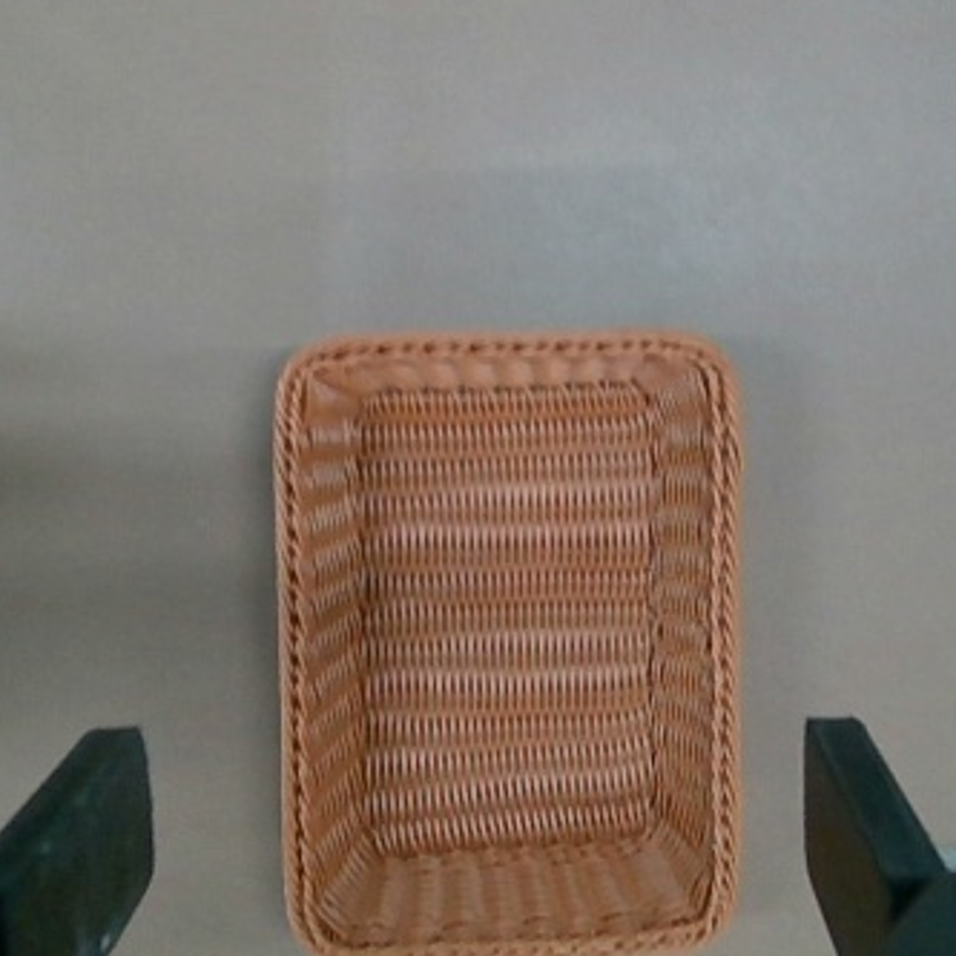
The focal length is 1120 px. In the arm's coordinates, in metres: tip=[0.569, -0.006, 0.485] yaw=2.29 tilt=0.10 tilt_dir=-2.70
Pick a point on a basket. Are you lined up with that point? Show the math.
Basket: at (503, 348)
Where the gripper would land: (504, 424)
Error right in the image: about 0.001 m
Error up in the image: about 0.045 m
Image right, in the arm's axes = (cos(yaw), sin(yaw)) = (cos(2.29), sin(2.29)) = (-0.659, 0.752)
Image up, in the arm's axes = (-sin(yaw), cos(yaw)) = (-0.752, -0.659)
Move = error right * image right + error up * image up = 0.001 * (-0.659, 0.752) + 0.045 * (-0.752, -0.659) = (-0.034, -0.029) m
Target = tip + move = (0.569, -0.006) + (-0.034, -0.029) = (0.535, -0.035) m
Distance to move = sqrt((-0.034)^2 + (-0.029)^2) = 0.045 m
Lined up (within 0.02 m)? 0.045 >= 0.02, so no
